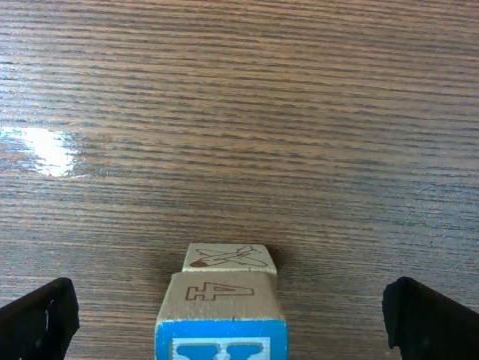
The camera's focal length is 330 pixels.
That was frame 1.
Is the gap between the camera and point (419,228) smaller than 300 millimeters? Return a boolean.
True
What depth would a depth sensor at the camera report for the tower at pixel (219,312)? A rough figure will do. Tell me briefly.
Its depth is about 80 millimeters.
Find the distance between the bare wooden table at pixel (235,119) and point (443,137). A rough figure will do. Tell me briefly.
It's about 87 millimeters.
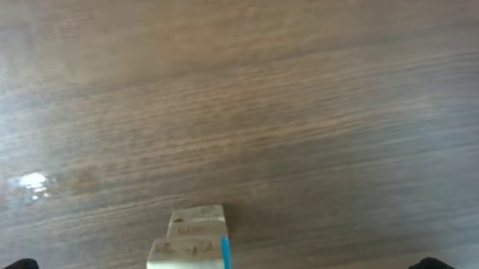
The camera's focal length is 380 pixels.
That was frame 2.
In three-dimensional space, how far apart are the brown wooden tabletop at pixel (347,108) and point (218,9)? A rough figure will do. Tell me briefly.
Roughly 100 millimeters in a straight line.
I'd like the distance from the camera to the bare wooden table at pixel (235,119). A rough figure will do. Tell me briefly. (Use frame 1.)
The bare wooden table at pixel (235,119) sits about 129 millimeters away.
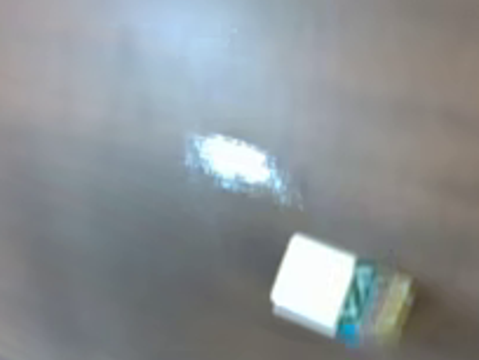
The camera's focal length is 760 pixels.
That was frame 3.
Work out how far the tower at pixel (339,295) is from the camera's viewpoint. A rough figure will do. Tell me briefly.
About 304 millimeters from the camera.
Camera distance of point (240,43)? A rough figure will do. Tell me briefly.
That's 455 millimeters.
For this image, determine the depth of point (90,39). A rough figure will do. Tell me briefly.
Looks like 510 millimeters.
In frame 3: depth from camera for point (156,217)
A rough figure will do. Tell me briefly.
Roughly 462 millimeters from the viewpoint.
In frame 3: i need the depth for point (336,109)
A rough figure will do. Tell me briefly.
I'd estimate 419 millimeters.
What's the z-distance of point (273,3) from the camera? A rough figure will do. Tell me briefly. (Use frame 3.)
Estimated at 450 millimeters.
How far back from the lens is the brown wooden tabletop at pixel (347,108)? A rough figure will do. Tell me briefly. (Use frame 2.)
Close to 240 millimeters.
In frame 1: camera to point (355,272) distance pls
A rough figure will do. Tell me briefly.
136 millimeters.
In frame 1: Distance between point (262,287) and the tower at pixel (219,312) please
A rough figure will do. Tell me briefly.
I get 17 millimeters.
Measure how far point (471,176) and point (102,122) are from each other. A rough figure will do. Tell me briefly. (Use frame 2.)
The distance is about 236 millimeters.
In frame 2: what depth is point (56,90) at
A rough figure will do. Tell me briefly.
224 millimeters or so.
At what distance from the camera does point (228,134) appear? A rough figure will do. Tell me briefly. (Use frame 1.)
Estimated at 129 millimeters.
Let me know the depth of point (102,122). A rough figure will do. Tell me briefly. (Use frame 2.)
I'd estimate 228 millimeters.
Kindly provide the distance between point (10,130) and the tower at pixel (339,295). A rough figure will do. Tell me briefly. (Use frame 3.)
That's roughly 305 millimeters.
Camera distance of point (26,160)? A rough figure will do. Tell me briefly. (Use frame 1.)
Close to 125 millimeters.
